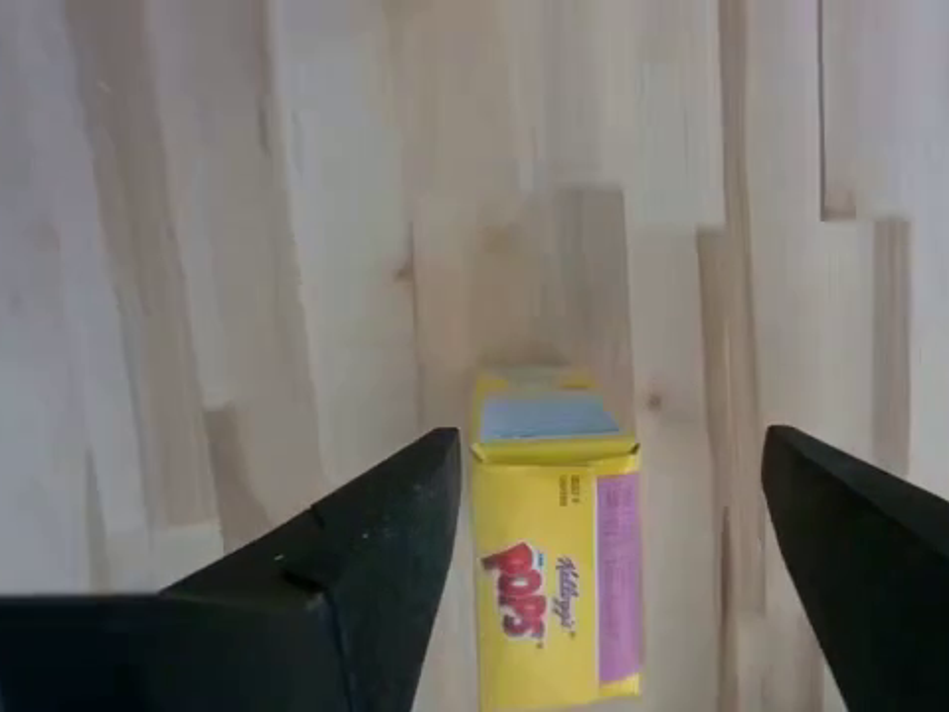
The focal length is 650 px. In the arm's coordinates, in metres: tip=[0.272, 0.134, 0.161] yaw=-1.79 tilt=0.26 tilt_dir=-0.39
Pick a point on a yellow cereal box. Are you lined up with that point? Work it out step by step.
Yellow cereal box: at (552, 447)
Spot straight below the gripper: (577, 353)
Gap right in the image ≈ -0.013 m
Gap up in the image ≈ -0.009 m
Image right, in the arm's axes = (cos(yaw), sin(yaw)) = (cos(-1.79), sin(-1.79)) = (-0.217, -0.976)
Image up, in the arm's axes = (-sin(yaw), cos(yaw)) = (0.976, -0.217)
Move = gap right × image right + gap up × image up = -0.013 × (-0.217, -0.976) + (-0.009) × (0.976, -0.217) = (-0.006, 0.015) m
Goal = tip + move = (0.272, 0.134) + (-0.006, 0.015) = (0.266, 0.149) m
Length of the move = √((-0.006)² + 0.015²) = 0.016 m
Lined up (within 0.02 m)? 0.016 < 0.02, so yes
